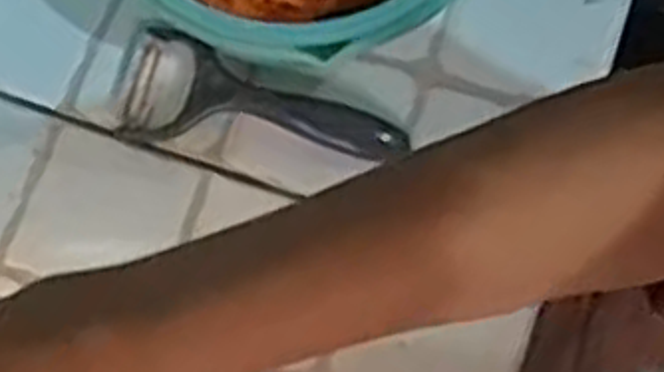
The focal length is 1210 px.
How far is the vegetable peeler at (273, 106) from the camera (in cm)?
59.5
